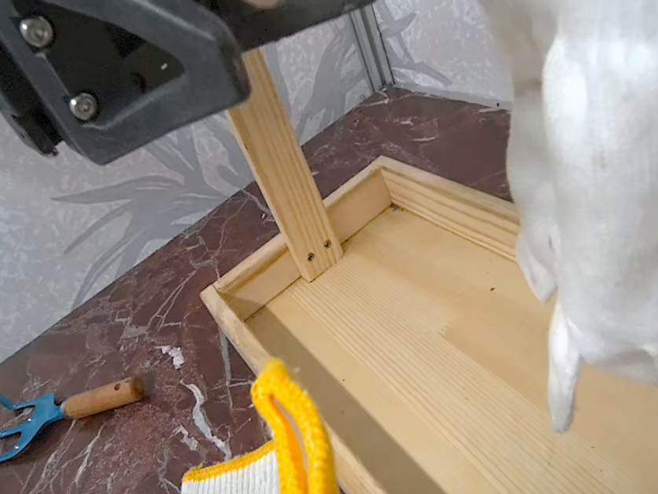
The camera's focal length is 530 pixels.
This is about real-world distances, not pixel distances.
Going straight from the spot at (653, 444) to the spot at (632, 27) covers 11.0 inches.
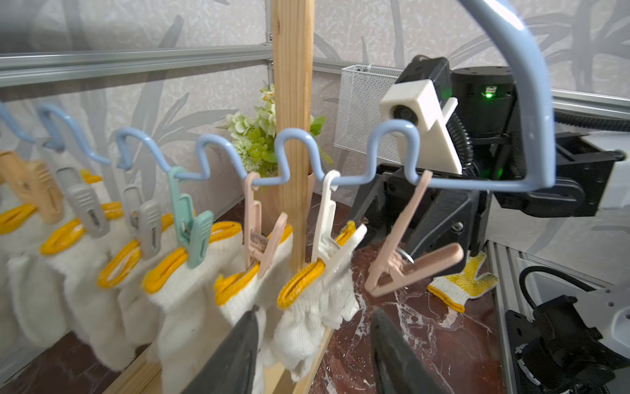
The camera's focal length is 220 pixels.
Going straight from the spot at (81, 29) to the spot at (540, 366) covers 34.1 inches.
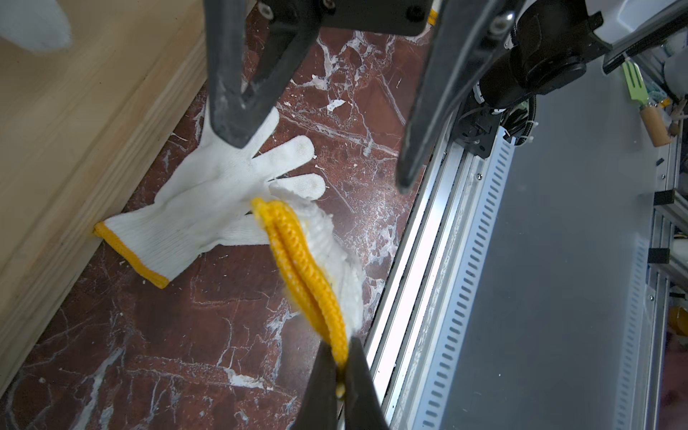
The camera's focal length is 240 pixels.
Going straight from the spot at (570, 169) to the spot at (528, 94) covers 8.6 inches.
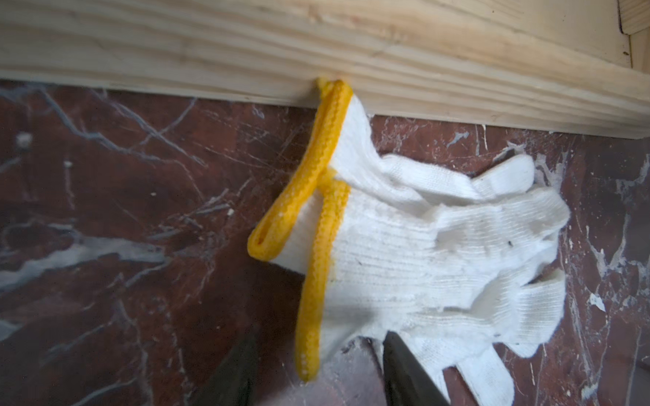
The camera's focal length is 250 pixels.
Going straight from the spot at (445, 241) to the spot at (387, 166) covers 1.7 inches.
